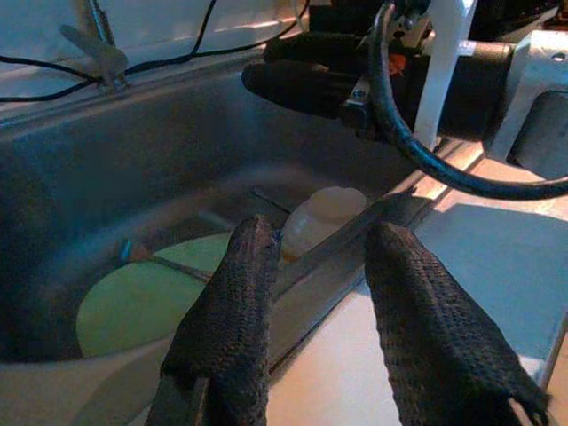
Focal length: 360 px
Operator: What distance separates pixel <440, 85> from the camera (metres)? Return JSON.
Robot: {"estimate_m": 0.162}
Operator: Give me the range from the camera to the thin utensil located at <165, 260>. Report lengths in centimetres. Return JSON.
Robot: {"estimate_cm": 41.6}
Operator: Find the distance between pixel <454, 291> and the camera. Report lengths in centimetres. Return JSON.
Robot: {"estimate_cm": 6.9}
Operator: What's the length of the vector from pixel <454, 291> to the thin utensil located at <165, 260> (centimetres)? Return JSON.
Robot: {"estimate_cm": 39.0}
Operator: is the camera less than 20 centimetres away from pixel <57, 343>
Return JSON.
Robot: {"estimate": false}
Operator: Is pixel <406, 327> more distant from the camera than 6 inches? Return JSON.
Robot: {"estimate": false}
